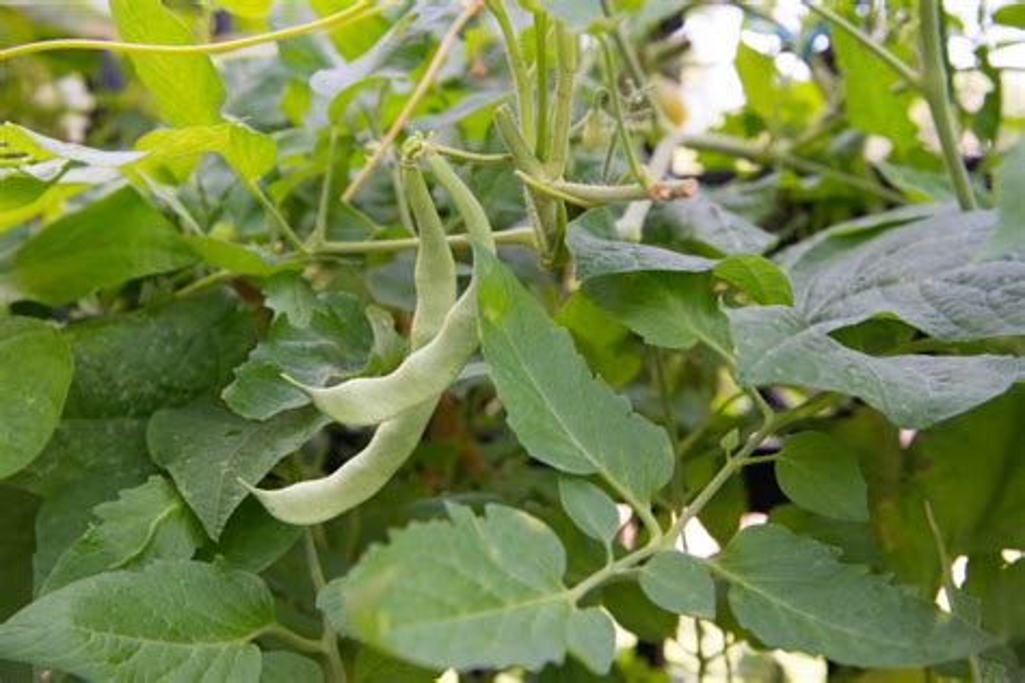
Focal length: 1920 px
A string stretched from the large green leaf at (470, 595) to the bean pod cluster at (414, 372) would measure 4.7 inches.
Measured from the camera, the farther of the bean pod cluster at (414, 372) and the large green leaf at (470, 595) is the bean pod cluster.
